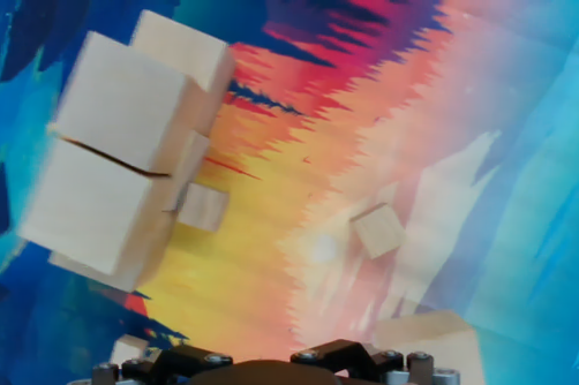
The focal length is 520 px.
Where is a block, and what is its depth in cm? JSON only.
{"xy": [130, 102], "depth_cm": 28.9}
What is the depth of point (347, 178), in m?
0.402
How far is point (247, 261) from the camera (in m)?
0.410
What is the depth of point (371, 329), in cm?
40.7
